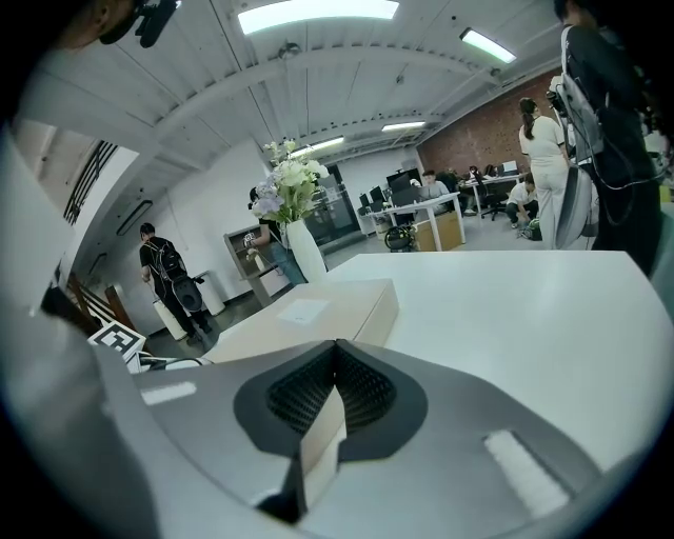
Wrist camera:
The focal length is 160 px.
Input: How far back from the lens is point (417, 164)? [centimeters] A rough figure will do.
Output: I'd estimate 457 cm.
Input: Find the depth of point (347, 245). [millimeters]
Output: Its depth is about 4693 mm.
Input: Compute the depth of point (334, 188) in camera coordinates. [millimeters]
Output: That's 4467 mm.
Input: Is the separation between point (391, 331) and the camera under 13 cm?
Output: No
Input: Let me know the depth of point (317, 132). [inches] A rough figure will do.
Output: Estimated at 112 in.
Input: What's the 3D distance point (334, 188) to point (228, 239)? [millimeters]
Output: Around 3575 mm.
